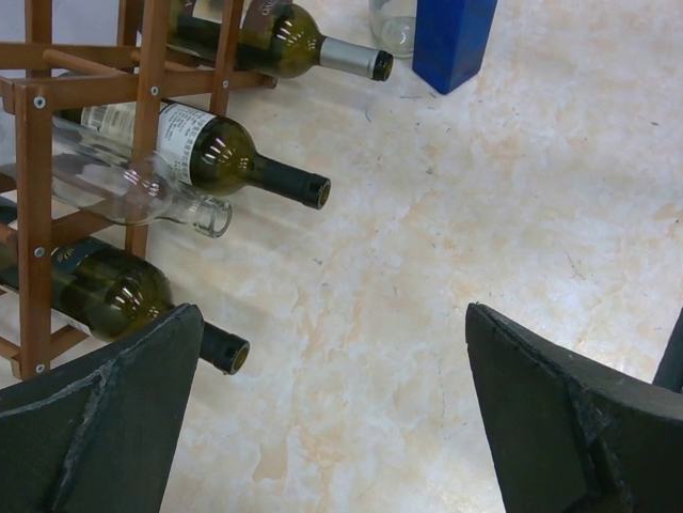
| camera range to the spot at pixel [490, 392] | 13 centimeters. |
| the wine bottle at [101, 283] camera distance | 36 centimeters. |
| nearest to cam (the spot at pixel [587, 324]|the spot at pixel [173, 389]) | The spot at pixel [173, 389]. |
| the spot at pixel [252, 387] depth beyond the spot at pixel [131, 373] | 33 centimeters. |
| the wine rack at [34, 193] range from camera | 30 centimeters. |
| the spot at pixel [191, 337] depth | 14 centimeters. |
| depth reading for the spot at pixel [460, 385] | 41 centimeters. |
